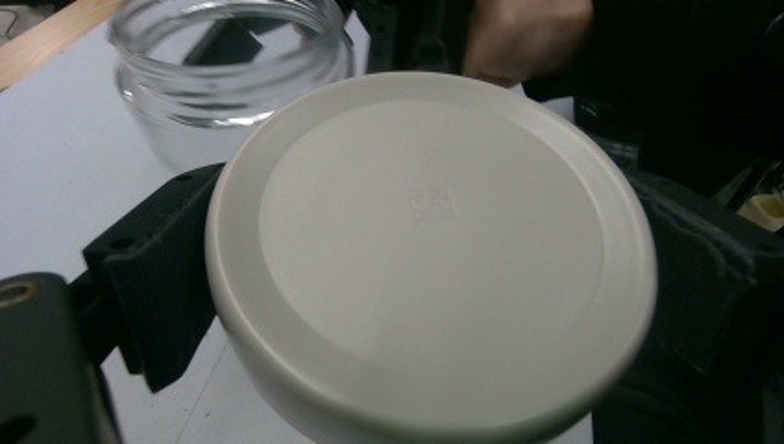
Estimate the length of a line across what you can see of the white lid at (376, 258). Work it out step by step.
Actual size ≈ 8.0 cm
Edge pixels: (206, 258), (655, 258)
Size in pixels = 655 - 206 = 449 px
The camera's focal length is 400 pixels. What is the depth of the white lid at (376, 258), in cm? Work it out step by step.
Depth = focal length · actual size / size in pixels = 400 · 8.0 / 449 = 7.1 cm
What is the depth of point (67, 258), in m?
0.257
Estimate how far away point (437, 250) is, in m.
0.073
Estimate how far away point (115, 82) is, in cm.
37.1
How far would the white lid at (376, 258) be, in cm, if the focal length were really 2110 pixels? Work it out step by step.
Depth = focal length · actual size / size in pixels = 2110 · 8.0 / 449 = 37.6 cm
